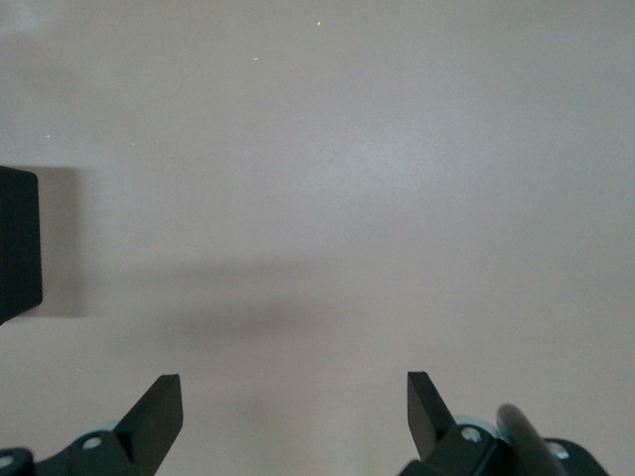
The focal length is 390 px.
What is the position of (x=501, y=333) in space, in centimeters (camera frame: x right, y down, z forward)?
(30.9, 16.0, 64.9)

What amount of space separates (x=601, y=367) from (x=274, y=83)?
2.395ft

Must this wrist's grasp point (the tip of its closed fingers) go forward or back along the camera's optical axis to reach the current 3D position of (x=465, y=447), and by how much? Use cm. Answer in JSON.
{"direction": "back", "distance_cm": 6.2}

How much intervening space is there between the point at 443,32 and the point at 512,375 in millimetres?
581

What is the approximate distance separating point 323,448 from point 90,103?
2.296 feet

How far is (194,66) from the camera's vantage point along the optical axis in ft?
1.992

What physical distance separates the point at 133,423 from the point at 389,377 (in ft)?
1.953

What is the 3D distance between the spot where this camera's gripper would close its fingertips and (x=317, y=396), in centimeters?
54.0

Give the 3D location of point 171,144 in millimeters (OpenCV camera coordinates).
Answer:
(-241, -154, 619)

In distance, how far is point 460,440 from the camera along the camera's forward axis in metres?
0.105

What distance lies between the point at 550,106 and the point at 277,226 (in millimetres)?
481

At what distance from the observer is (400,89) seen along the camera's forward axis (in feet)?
2.001

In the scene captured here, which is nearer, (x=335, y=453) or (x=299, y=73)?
(x=299, y=73)

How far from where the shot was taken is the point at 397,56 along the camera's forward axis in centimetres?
60.5

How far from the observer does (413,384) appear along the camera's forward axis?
0.150 meters

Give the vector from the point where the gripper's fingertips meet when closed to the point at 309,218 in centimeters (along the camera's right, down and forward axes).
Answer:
(-0.7, -9.4, 46.7)

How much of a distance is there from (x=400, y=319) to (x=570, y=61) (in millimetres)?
495

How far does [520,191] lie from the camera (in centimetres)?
62.5

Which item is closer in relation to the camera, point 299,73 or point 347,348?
point 299,73

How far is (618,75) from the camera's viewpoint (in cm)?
60.6

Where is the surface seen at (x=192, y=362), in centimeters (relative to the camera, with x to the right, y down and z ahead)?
(-21.8, 21.1, 65.5)

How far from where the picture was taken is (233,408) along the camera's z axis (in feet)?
2.177

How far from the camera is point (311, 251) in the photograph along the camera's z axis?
2.086ft

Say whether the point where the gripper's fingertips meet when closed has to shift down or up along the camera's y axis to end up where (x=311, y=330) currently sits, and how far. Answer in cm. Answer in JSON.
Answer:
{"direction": "down", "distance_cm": 9.4}
